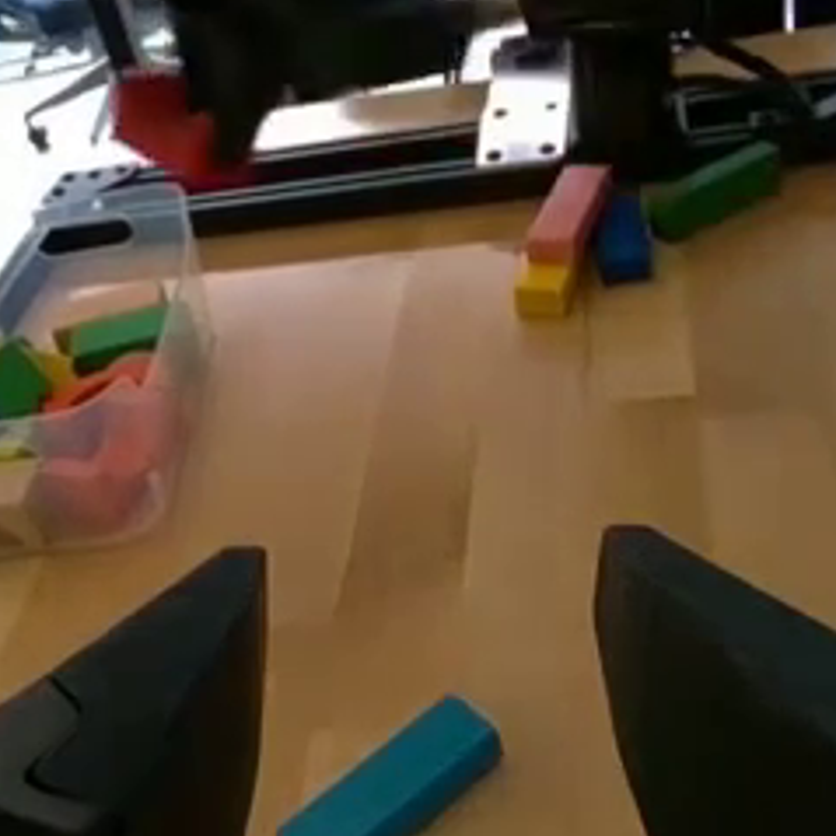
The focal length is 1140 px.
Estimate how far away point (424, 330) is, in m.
0.58
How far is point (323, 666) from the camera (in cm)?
42.2
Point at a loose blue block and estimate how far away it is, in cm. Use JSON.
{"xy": [390, 792], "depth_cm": 35.7}
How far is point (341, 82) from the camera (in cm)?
33.3
